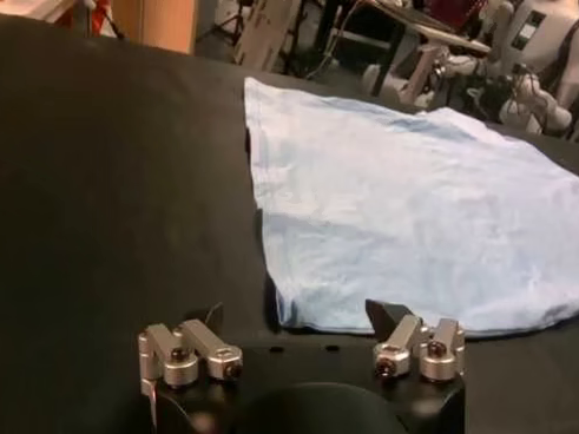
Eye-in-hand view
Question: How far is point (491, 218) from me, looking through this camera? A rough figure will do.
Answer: 444 mm

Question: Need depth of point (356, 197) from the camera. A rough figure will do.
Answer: 409 mm

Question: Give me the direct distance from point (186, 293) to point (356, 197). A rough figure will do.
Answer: 214 mm

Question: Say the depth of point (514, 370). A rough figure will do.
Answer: 286 mm

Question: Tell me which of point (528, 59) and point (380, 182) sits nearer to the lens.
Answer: point (380, 182)

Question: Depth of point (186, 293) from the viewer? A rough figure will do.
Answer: 265 mm

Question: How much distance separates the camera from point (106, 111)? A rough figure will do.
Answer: 427 mm

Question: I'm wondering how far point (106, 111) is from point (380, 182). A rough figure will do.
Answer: 319 mm

